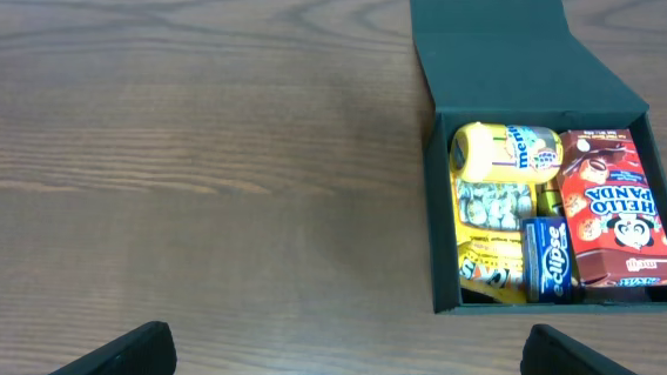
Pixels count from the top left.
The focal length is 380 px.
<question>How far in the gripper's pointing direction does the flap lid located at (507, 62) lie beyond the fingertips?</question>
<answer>Looks like 38.2 centimeters.</answer>
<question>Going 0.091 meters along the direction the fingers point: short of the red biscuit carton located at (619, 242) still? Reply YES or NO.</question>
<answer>YES</answer>
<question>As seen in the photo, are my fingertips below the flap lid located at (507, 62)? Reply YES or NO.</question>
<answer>YES.</answer>
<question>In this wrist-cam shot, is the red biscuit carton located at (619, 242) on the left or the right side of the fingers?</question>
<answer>It's right for the red biscuit carton located at (619, 242).</answer>
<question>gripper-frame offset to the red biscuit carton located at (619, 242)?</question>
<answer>The fingertips will meet the red biscuit carton located at (619, 242) after a gripper-frame move of 22.7 centimeters right, 8.9 centimeters down and 19.8 centimeters forward.</answer>
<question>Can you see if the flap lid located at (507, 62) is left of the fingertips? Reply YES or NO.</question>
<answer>NO</answer>
